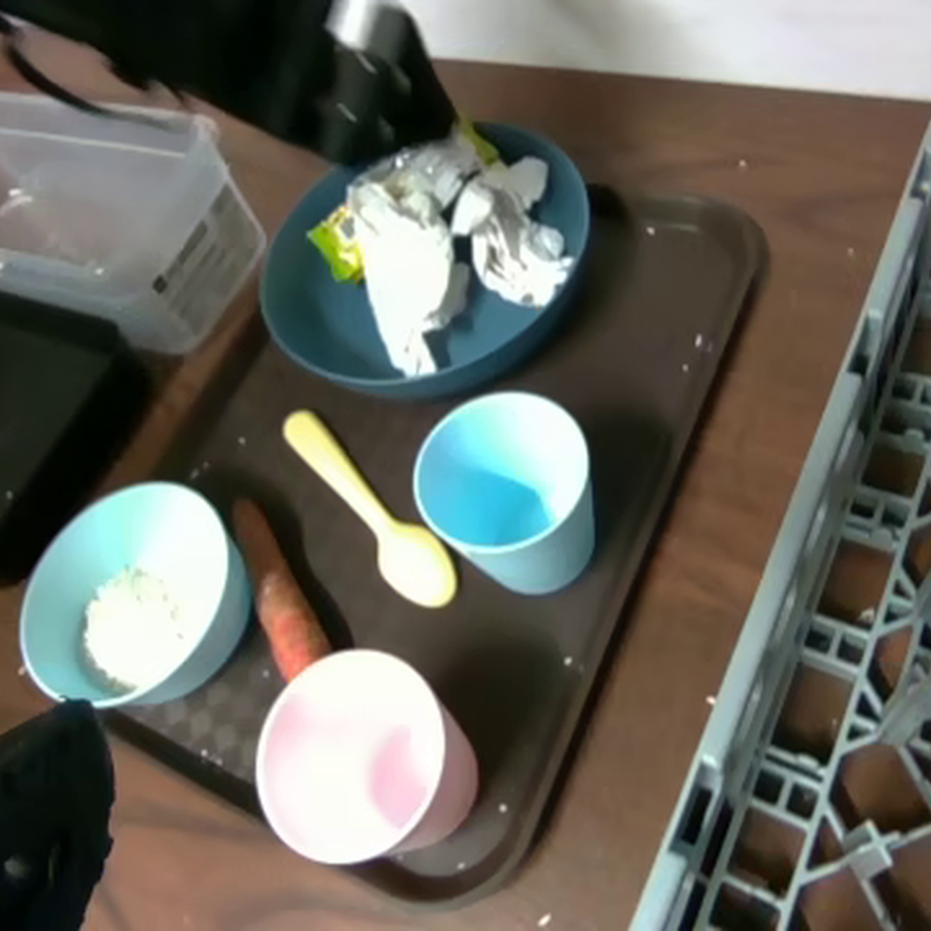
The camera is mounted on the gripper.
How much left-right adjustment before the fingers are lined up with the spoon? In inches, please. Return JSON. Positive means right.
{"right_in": -2.0}
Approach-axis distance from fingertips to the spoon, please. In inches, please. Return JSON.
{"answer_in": 12.0}
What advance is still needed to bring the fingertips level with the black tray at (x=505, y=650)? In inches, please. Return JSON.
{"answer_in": 10.3}
